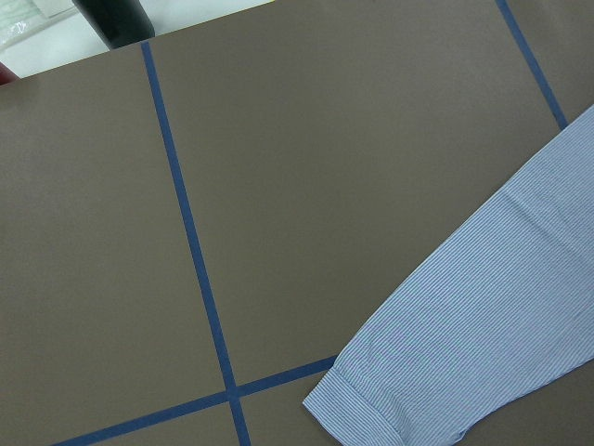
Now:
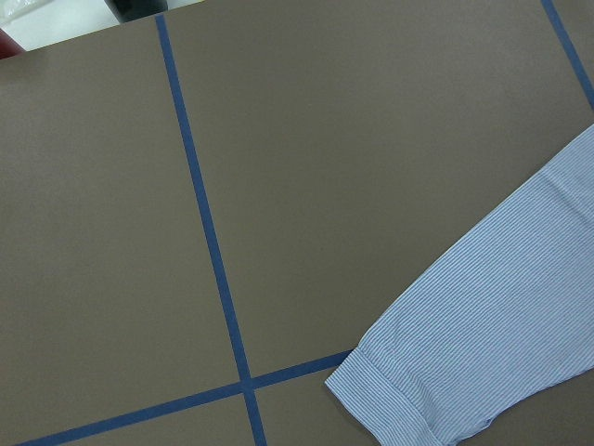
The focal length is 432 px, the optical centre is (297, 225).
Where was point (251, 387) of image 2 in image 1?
[236, 396]
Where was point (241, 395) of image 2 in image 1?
[227, 403]
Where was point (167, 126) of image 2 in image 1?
[153, 147]
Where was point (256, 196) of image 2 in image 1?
[239, 212]
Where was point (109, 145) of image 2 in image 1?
[97, 166]
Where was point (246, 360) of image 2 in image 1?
[231, 370]
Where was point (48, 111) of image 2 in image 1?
[40, 136]
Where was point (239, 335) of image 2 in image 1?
[225, 346]
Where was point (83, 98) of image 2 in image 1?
[72, 122]
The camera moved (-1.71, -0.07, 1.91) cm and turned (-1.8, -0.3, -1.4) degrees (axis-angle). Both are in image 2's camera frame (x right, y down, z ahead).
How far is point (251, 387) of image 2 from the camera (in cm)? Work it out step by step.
Same point in image 1: (236, 396)
Lens distortion: small
Without the rotation = (236, 396) rotated by (1.8, 0.3, 1.4) degrees = (235, 379)
Disparity in x = 235 - 251 = -16 px
Pixels from centre = 235 - 297 = -62 px
Depth = (focal length * move right - pixels from centre * move ahead) / disparity = (432 * (-1.71) - (-62) * 1.91) / (-16) = (-738.72 - (-118.42)) / (-16) = -620.3 / (-16) = 38.8 cm
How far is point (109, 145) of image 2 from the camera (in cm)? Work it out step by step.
Same point in image 1: (97, 166)
Lens distortion: small
Without the rotation = (97, 166) rotated by (1.8, 0.3, 1.4) degrees = (100, 147)
Disparity in x = 100 - 109 = -9 px, too small to triangulate
Depth by eye: about 44.6 cm
